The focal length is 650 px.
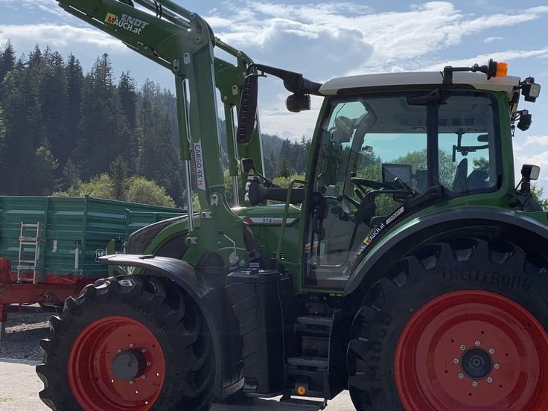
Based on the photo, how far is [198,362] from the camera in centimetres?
481

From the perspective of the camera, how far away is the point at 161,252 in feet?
20.0

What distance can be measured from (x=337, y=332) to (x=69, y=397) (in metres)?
2.14

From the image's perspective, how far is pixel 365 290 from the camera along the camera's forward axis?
477cm

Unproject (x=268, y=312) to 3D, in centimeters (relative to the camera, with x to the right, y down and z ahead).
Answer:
(-4, 79, 480)

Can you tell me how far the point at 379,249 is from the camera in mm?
4321

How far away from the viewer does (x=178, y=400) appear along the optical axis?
4.80 m

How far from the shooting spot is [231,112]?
682 cm

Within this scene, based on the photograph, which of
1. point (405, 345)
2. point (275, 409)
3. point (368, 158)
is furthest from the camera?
point (275, 409)

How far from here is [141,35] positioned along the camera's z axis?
6013mm

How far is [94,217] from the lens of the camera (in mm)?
11379

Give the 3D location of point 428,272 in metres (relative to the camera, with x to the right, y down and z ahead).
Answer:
(1.00, 0.43, 4.14)

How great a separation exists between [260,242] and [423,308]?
1789 mm

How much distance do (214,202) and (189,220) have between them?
263 millimetres

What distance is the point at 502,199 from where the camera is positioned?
180 inches

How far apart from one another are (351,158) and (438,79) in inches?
36.3

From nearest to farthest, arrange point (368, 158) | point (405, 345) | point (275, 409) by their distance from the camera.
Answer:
1. point (405, 345)
2. point (368, 158)
3. point (275, 409)

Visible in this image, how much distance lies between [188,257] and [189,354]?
4.07 ft

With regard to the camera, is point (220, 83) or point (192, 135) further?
point (220, 83)

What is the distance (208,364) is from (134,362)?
0.56m

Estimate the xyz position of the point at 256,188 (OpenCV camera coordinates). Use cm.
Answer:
(-13, -13, 522)

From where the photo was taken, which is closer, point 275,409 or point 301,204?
point 301,204

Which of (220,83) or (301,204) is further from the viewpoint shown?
(220,83)
